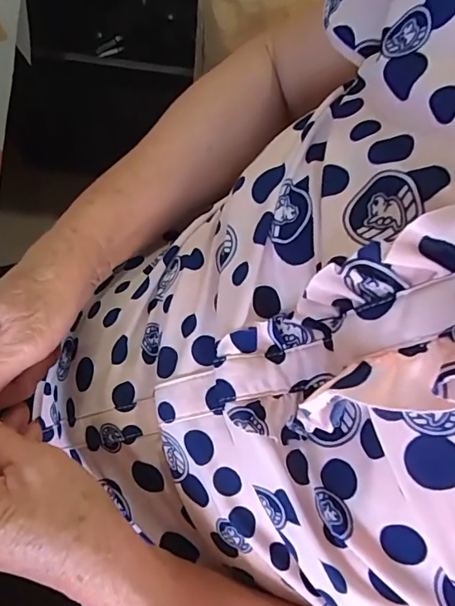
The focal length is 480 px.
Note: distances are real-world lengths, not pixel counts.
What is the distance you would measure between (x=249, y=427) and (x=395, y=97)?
0.492ft

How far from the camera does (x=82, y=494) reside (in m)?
0.209

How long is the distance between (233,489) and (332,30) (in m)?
0.246

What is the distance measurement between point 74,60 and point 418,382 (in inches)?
29.99

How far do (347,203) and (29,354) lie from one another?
0.558 ft

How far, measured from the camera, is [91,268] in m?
0.267

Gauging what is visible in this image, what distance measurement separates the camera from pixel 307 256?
0.769ft

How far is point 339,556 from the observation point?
8.02 inches

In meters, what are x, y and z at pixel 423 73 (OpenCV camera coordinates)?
(0.068, -0.086, 0.210)

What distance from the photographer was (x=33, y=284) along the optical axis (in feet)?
0.797

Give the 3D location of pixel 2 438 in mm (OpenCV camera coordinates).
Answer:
(-122, 73, 226)

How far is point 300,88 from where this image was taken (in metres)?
0.335

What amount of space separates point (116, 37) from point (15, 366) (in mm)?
909

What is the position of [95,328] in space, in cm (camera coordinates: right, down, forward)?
(-9.3, 1.8, 30.2)

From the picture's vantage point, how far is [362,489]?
7.95 inches

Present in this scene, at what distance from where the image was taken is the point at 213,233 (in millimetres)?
281

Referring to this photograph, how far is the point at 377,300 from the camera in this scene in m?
0.184
